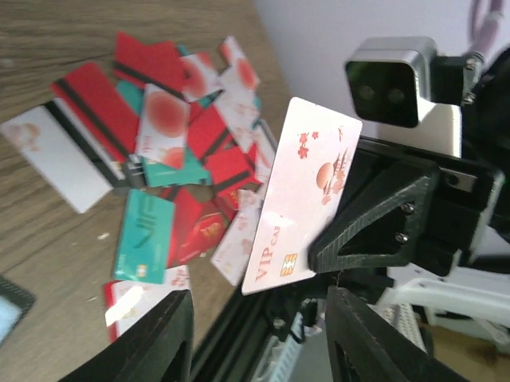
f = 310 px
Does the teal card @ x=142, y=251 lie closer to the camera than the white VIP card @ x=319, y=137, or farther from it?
Farther.
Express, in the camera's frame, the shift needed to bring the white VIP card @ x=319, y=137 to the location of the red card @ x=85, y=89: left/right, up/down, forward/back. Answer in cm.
Left: 18.3 cm, up: 7.0 cm, forward: 14.5 cm.
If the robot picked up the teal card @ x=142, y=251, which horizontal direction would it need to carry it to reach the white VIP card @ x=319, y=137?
Right.
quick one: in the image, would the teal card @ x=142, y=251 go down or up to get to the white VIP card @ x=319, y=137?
Up.
